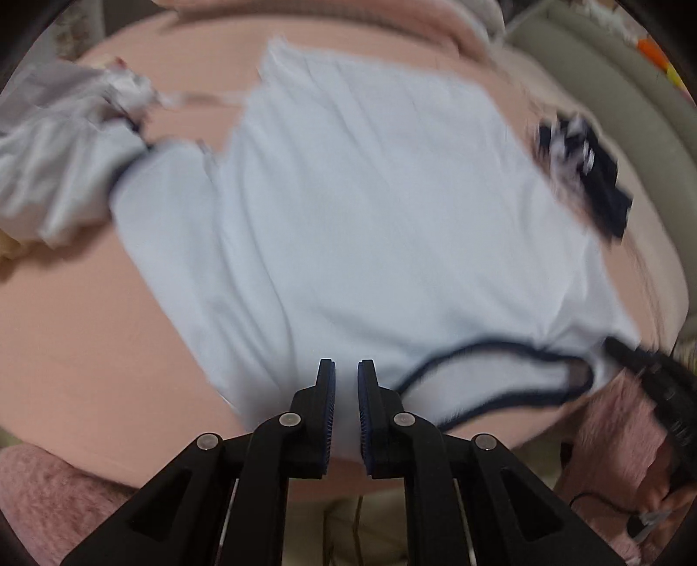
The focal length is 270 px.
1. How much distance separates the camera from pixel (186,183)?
6.6 inches
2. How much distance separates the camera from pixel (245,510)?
1.6 inches
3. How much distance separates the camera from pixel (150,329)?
5.2 inches
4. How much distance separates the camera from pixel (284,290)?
6.2 inches
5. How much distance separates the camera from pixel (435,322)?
6.6 inches
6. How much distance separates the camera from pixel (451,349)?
6.4 inches
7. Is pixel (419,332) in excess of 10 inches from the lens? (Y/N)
N
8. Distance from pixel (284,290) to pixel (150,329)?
3.5 inches
